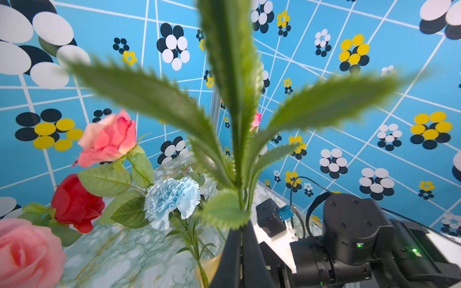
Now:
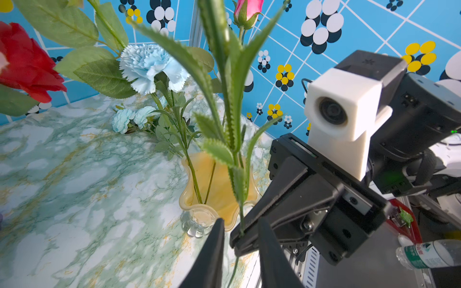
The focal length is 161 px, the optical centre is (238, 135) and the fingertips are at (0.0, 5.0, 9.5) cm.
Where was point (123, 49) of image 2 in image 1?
[148, 188]
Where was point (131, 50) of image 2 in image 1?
[154, 191]
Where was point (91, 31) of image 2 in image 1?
[127, 179]
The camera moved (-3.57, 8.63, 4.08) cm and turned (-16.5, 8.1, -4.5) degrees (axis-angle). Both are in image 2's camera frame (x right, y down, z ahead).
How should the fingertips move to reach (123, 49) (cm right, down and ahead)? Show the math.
Match in image 1: (148, 188)
Lens distortion: small, but non-square pixels can throw off triangulation
Estimated depth ≈ 19.5 cm
Right of the camera ≈ -13.9 cm
Down from the camera ≈ -9.7 cm
From the fingertips = (right, down, depth) - fingertips = (-13.9, -9.7, 19.5) - (0.0, 5.0, 9.5) = (-13.9, -14.7, 10.0) cm
Between the fingers? no
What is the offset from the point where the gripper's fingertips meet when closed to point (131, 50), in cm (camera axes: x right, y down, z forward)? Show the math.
Match in image 1: (154, 191)
Lens distortion: small, but non-square pixels can throw off triangulation
Estimated depth ≈ 17.7 cm
Right of the camera ≈ -11.8 cm
Down from the camera ≈ -8.7 cm
From the fingertips = (right, down, depth) - fingertips = (-11.8, -8.7, 17.7) - (0.0, 5.0, 9.5) = (-11.8, -13.7, 8.2) cm
Between the fingers? no
